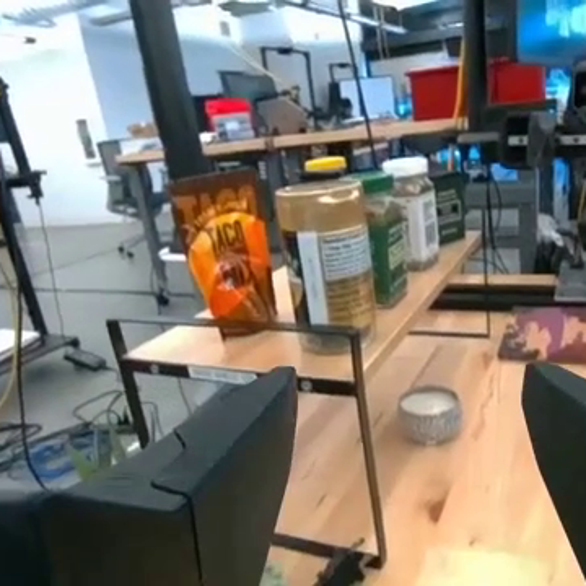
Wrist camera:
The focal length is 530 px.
Q1. In the camera's image, would moving the orange packet near (220, 225) straight to the right head it toward the green-lidded jar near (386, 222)?
A1. yes

Q2. From the camera's own point of view, is the green-lidded jar toward its left or right?
A2. right

